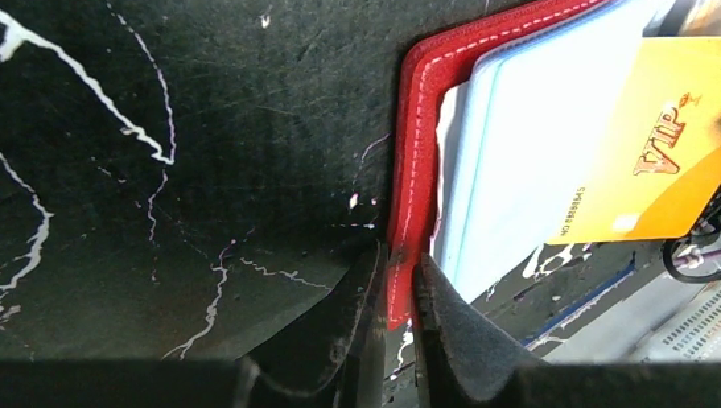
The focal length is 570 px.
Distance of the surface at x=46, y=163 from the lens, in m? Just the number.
0.080

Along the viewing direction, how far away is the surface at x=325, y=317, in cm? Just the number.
9.6

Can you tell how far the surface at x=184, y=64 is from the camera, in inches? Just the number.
3.2

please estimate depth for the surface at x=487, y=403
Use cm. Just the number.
4.2

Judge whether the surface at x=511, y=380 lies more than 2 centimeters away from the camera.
Yes.

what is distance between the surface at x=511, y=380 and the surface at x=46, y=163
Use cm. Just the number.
6.9

